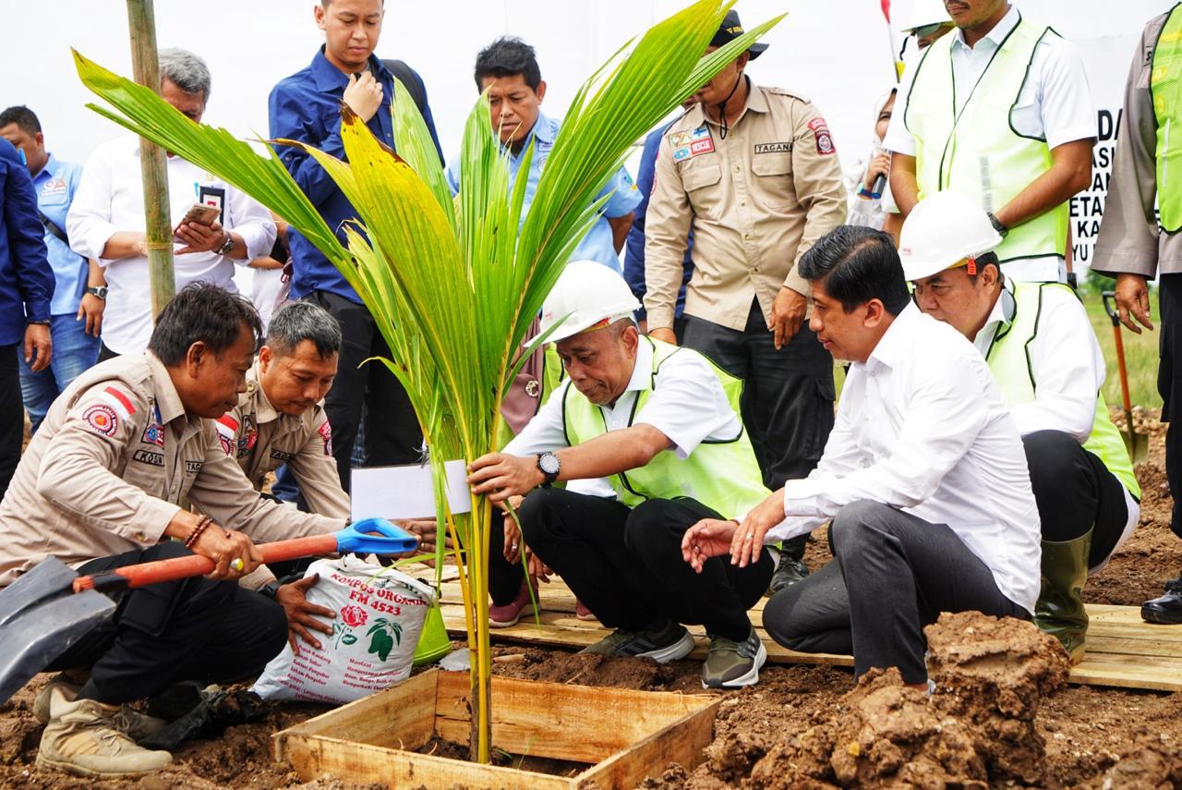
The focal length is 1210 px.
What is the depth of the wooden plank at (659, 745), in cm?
264.8
